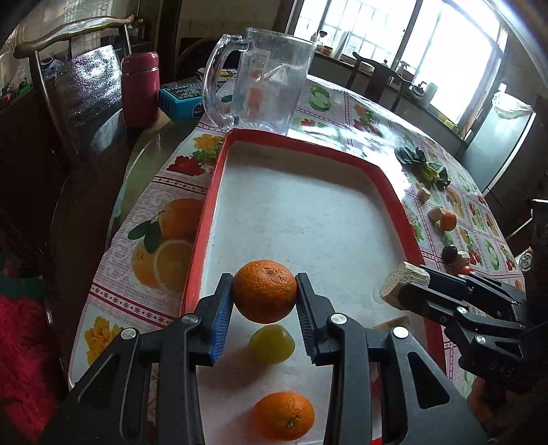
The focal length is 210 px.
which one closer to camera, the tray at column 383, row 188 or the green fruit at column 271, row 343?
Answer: green fruit
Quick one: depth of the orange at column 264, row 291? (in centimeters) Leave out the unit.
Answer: 10.0
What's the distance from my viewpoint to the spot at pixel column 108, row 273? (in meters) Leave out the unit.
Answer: 0.126
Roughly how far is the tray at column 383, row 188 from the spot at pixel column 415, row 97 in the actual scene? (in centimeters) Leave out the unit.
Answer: 163.2
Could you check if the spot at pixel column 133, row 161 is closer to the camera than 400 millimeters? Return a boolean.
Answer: True
